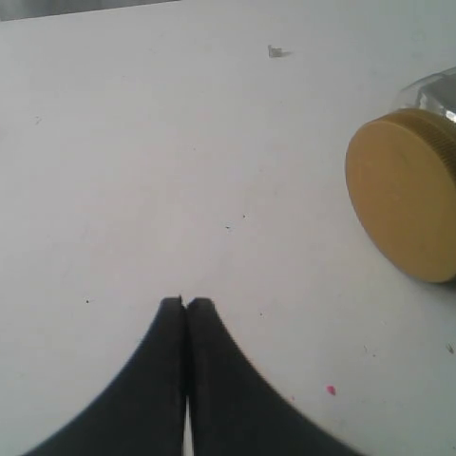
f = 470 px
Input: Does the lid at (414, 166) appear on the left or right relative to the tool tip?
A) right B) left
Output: A
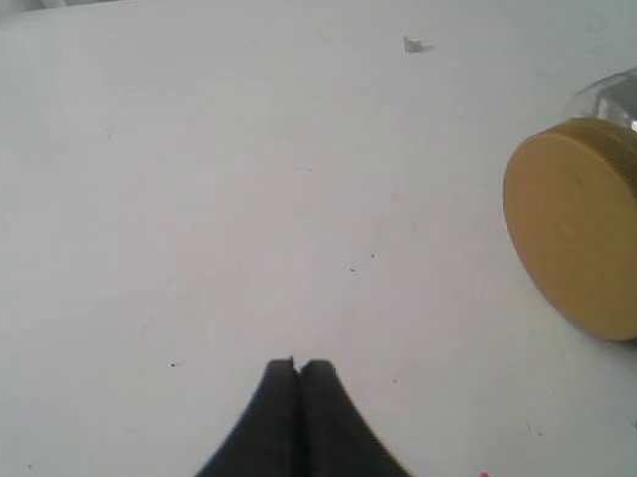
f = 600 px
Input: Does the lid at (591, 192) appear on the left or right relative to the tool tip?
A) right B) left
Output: A
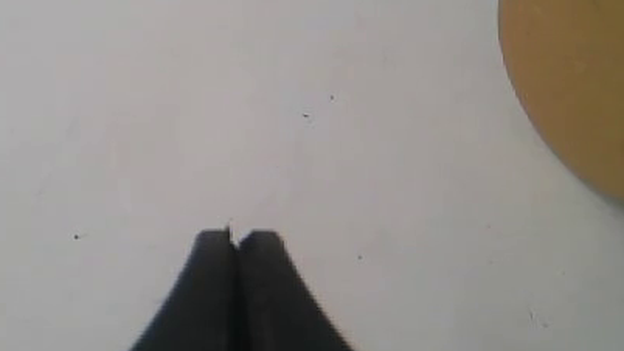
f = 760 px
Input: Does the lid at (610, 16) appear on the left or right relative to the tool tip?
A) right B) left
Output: A
